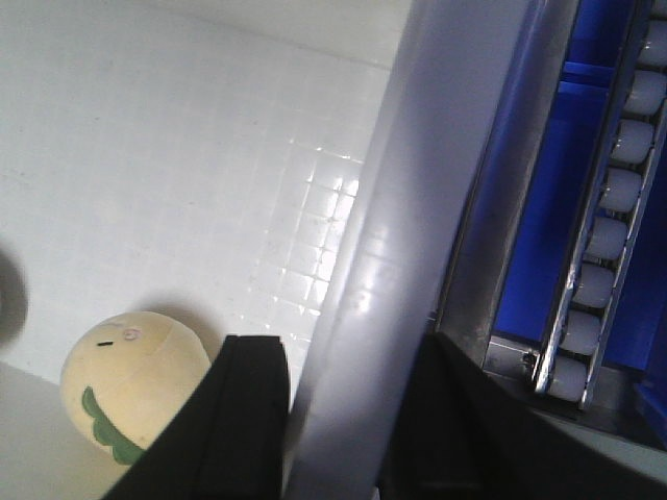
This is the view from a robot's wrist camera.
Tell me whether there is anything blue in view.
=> Yes, there is something blue on the right side.
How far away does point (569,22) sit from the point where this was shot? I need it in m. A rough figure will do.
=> 0.35m
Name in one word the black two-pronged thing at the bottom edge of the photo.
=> Gripper
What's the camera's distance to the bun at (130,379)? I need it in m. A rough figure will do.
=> 0.26m
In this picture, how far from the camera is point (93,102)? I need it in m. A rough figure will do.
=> 0.33m
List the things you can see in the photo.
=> I can see black gripper fingers, a long smooth grey object, a round cream-coloured item with a green edge, a metal rail with a row of white rollers, and a blue surface.
